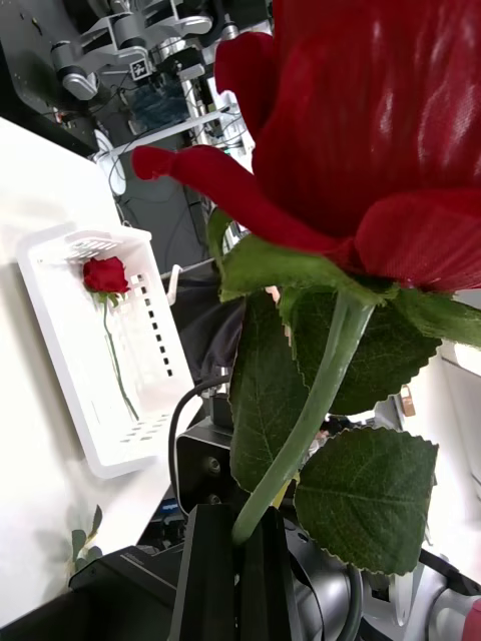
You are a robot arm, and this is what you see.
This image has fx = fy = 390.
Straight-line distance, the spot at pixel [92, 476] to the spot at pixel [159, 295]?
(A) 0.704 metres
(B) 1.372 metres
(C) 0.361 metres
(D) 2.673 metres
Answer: (C) 0.361 metres
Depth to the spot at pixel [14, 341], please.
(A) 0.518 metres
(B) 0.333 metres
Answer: (A) 0.518 metres
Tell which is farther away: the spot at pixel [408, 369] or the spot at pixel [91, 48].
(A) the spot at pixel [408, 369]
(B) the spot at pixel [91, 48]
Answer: (B) the spot at pixel [91, 48]
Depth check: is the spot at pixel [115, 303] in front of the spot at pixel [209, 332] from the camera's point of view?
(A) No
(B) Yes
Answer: (B) Yes
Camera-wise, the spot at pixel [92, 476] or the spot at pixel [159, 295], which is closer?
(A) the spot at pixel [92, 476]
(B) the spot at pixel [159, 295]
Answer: (A) the spot at pixel [92, 476]
